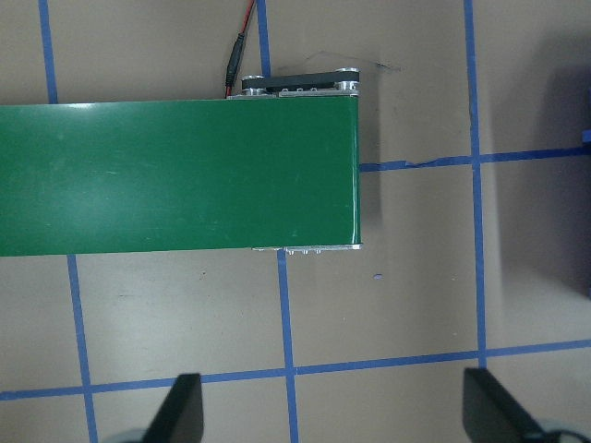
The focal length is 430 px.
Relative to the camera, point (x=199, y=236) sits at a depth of 432 millimetres.
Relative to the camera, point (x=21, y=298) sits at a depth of 498 millimetres.
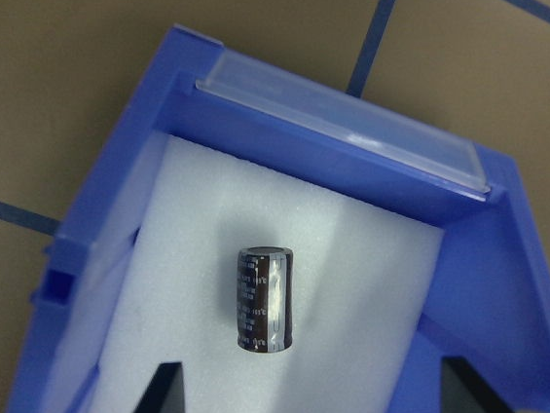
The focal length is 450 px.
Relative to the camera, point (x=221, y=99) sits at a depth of 199 millimetres.
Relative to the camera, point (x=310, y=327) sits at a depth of 258 millimetres.
